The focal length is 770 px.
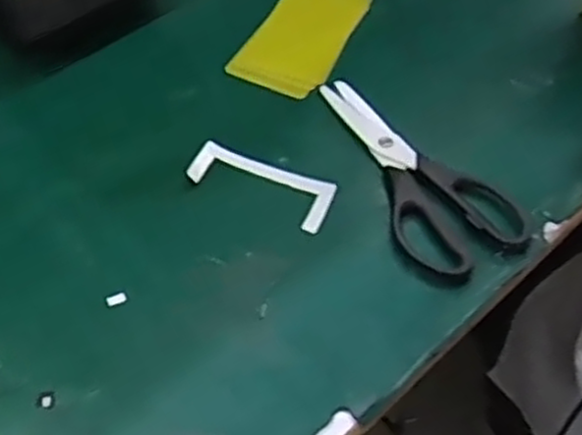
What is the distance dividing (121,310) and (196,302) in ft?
0.14

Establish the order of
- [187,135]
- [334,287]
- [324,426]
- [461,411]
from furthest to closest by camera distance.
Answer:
[461,411] > [187,135] > [334,287] > [324,426]

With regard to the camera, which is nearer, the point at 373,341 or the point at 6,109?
the point at 373,341

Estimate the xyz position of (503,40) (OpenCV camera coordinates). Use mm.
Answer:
(181, -151, 657)

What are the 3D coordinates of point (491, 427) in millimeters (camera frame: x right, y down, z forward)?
(263, 276, 1042)

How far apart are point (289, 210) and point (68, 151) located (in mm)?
155

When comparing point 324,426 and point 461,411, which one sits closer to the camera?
point 324,426

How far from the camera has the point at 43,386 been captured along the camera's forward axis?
1.399ft

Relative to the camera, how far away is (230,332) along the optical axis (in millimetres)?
456

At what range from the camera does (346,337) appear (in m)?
0.46

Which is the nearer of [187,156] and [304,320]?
[304,320]

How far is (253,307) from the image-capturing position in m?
0.47

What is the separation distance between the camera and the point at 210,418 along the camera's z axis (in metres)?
0.42

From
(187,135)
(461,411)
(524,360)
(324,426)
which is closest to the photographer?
(324,426)

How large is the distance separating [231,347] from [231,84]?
0.722ft

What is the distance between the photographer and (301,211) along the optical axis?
512mm

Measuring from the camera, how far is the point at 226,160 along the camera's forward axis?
21.08 inches

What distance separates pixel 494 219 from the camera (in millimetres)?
506

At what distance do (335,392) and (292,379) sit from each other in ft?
0.08

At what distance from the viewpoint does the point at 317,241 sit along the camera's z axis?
49.9 cm

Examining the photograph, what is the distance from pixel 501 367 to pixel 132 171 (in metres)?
0.51

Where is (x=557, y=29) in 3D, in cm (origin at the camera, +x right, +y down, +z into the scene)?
(21.9, -15.4, 63.5)

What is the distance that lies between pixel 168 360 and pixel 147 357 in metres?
0.01
